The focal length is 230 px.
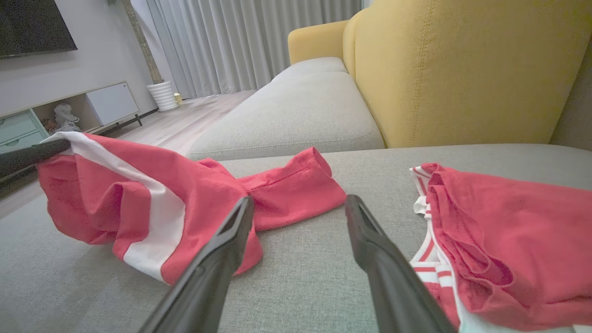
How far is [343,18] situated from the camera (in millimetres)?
3071

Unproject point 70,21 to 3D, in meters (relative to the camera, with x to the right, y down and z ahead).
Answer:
(-2.277, -1.656, 2.139)

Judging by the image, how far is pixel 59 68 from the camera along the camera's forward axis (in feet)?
6.739

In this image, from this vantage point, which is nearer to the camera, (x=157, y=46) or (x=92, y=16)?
(x=92, y=16)

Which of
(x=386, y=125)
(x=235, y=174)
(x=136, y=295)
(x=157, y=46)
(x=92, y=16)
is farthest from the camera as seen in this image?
(x=157, y=46)

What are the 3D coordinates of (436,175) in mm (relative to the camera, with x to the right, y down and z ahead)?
(127, -8, 206)

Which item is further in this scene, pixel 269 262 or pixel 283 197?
pixel 283 197

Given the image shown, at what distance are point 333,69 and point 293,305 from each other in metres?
1.674

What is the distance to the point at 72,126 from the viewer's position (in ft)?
6.796

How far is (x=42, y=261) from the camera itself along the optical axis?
25.4cm

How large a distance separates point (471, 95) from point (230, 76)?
12.566ft

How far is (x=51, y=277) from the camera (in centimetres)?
23.1

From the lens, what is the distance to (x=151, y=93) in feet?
10.364

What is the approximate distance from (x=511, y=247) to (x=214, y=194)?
0.776 ft

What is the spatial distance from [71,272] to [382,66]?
2.413 feet

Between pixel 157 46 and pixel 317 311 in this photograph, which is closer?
pixel 317 311

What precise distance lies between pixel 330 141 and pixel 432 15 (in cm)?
29.6

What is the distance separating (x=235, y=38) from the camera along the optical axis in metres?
3.326

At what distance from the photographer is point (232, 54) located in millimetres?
3455

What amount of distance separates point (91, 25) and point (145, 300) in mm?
3549

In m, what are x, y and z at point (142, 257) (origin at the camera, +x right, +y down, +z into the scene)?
(-0.135, 0.063, 0.196)

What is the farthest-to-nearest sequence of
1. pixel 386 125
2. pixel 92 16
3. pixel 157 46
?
pixel 157 46 > pixel 92 16 > pixel 386 125

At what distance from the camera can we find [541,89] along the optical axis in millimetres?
384
